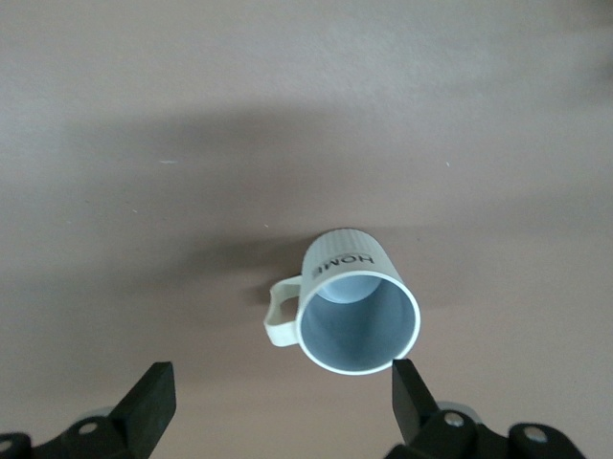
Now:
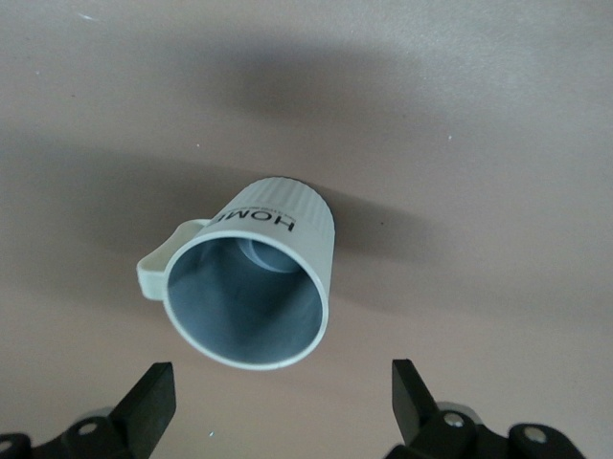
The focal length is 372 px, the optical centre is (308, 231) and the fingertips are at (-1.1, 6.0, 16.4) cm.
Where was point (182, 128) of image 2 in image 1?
[251, 217]
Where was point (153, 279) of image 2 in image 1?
[282, 330]
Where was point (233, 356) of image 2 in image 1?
[357, 368]
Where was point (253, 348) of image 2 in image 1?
[368, 358]
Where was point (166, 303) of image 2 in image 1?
[301, 344]
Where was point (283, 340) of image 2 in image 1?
[387, 344]
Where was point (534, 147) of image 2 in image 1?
[509, 153]
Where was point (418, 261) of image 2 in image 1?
[457, 259]
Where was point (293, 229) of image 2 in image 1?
[373, 261]
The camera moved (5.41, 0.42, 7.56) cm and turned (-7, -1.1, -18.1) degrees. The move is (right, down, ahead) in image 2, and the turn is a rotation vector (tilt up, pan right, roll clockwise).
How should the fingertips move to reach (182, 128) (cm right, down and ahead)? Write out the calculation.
Match in image 1: (251, 217)
Lens distortion: small
Corrected for the turn = (251, 217) rotated by (7, 1.1, 18.1) degrees = (272, 156)
Disparity in x = 272 − 182 = 90 px
Pixels from centre = 272 − 308 = -36 px
Depth = (focal length × move right − pixels from centre × move ahead) / disparity = (372 × 5.41 − (-36) × 7.56) / 90 = (2012.52 − (-272.16)) / 90 = 2284.68 / 90 = 25.4 cm
Right of the camera = (x − centre x) × depth / focal length = (182 − 308) × 25.4 / 372 = -8.6 cm
Down from the camera = (y − centre y) × depth / focal length = (128 − 231) × 25.4 / 372 = -7.0 cm
Offset = (right, down, depth) − fingertips = (-8.6, -7.0, 25.4) − (-1.1, 6.0, 16.4) = (-7.5, -13.0, 9.0) cm
Would the fingertips close on that exact spot? no
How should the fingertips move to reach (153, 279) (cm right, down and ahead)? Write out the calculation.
Match in image 1: (282, 330)
Lens distortion: small
Corrected for the turn = (282, 330) rotated by (7, 1.1, 18.1) degrees = (268, 272)
Disparity in x = 268 − 153 = 115 px
Pixels from centre = 268 − 308 = -40 px
Depth = (focal length × move right − pixels from centre × move ahead) / disparity = (372 × 5.41 − (-40) × 7.56) / 115 = (2012.52 − (-302.4)) / 115 = 2314.92 / 115 = 20.1 cm
Right of the camera = (x − centre x) × depth / focal length = (153 − 308) × 20.1 / 372 = -8.4 cm
Down from the camera = (y − centre y) × depth / focal length = (279 − 231) × 20.1 / 372 = 2.6 cm
Offset = (right, down, depth) − fingertips = (-8.4, 2.6, 20.1) − (-1.1, 6.0, 16.4) = (-7.3, -3.4, 3.7) cm
Would the fingertips close on that exact spot? no
